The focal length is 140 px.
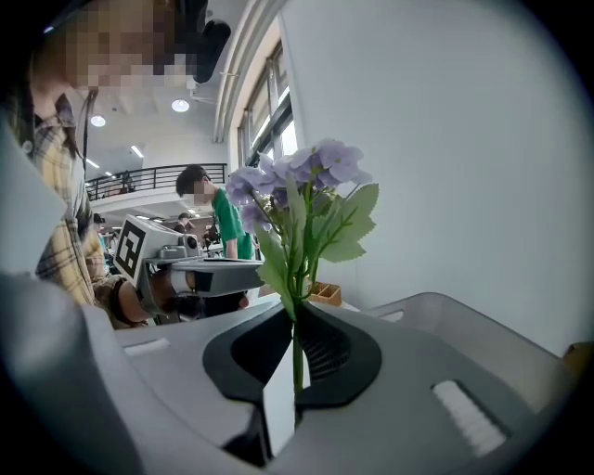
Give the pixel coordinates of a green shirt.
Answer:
(225, 216)

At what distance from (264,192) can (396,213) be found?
566mm

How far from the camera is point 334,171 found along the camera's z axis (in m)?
0.102

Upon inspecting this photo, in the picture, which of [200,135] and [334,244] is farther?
[200,135]

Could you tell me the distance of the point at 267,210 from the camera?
110 millimetres

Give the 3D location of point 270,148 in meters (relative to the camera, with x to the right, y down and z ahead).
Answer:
(-0.461, -1.382, 2.096)

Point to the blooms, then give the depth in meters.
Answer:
[298,177], 0.103 meters

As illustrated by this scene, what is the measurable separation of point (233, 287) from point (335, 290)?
2.003ft

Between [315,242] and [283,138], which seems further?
[283,138]

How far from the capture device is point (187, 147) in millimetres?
3842

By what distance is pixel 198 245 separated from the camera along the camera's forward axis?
17.1 cm

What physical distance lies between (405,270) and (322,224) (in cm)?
58.8

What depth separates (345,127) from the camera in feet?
1.963

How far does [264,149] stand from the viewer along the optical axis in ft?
7.358

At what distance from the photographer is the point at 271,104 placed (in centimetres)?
171.2

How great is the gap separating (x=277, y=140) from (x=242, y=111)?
2.952 m

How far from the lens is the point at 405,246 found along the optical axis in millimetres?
477

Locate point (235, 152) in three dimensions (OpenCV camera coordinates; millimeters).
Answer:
(-2073, -2627, 4020)

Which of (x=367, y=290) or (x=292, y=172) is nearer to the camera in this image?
(x=292, y=172)
